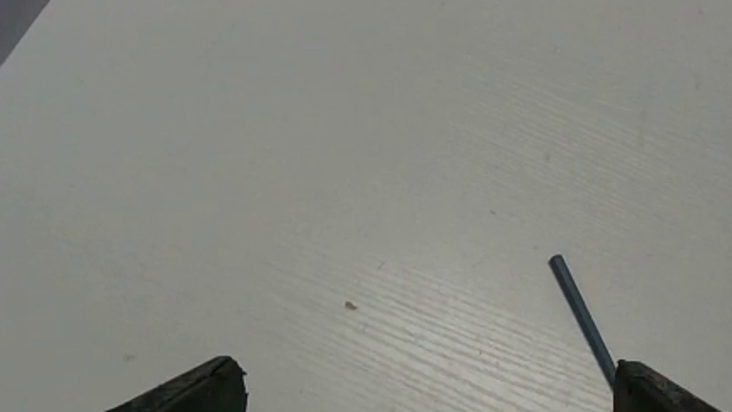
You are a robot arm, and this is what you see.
right shift needed to reach the blue-grey stick located at (558, 263)?
Answer:
yes
How much more forward travel do the fingers need to be level with the blue-grey stick located at (558, 263)? A rough figure will do.
Answer:
0.18 m
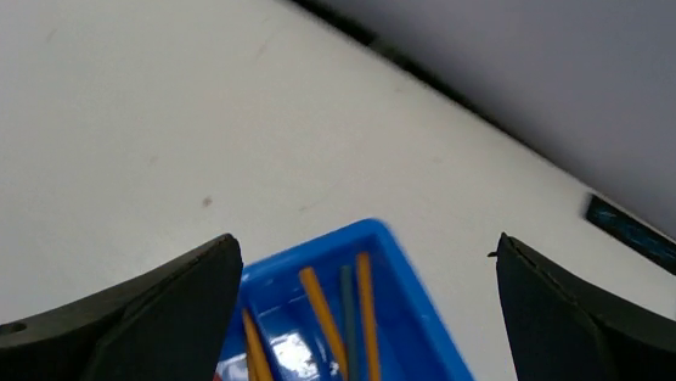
right shift needed to reach the thin blue-grey stick located at (345, 273)?
Answer:
no
How much more forward travel do the fingers need to be level with the thin blue-grey stick located at (345, 273)? A rough figure will do.
Answer:
0.08 m
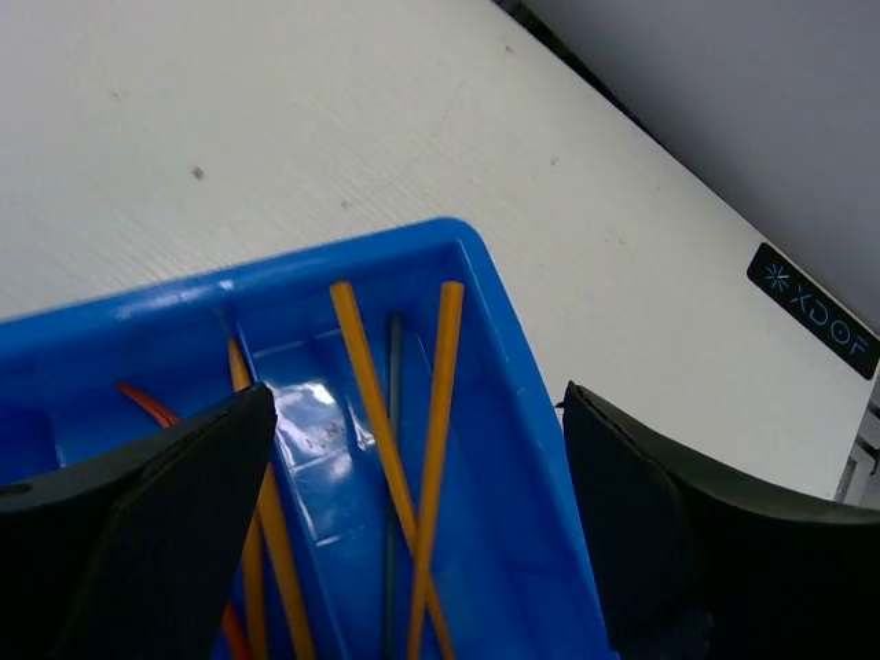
right shift needed to reach the orange stick located at (340, 292)?
Answer:
no
How much more forward travel do the fingers need to be level with the thin blue-grey stick located at (395, 323)? A rough figure will do.
Answer:
0.09 m
